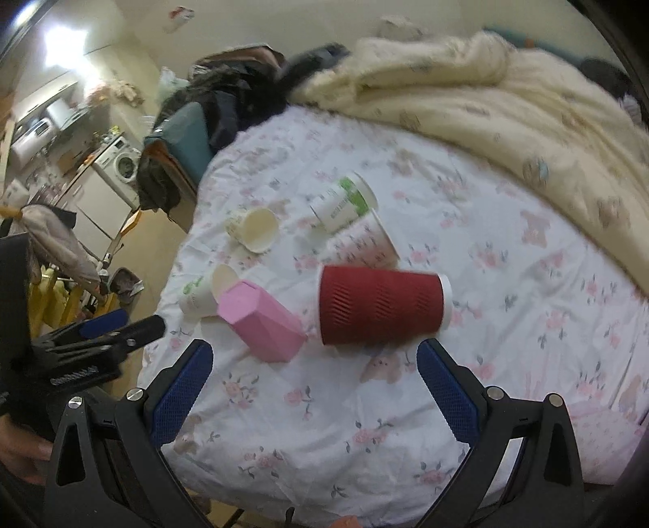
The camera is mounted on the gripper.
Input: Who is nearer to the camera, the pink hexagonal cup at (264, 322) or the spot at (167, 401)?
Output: the spot at (167, 401)
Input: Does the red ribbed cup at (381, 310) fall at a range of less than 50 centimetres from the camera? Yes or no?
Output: yes
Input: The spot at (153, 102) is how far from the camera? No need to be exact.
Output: approximately 207 centimetres
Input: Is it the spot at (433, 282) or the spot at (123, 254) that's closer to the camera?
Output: the spot at (433, 282)
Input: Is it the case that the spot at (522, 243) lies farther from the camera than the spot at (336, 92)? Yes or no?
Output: no
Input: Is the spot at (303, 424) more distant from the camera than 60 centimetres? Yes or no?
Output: no
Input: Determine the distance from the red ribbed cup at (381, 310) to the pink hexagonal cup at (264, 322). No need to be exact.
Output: approximately 11 centimetres
